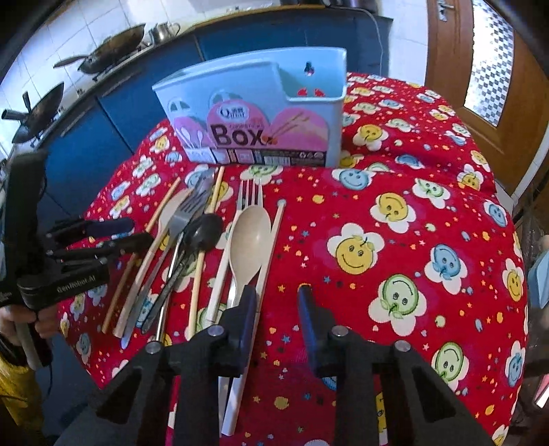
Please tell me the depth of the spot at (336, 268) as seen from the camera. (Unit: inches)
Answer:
5.3 in.
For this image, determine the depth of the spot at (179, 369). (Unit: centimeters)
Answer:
6.4 cm.
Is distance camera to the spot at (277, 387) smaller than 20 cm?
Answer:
Yes.
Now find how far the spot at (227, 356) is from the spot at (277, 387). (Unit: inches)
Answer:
2.3 in.
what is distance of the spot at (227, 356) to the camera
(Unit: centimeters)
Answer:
6.8 cm.
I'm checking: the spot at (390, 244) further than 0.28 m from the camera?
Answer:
No.
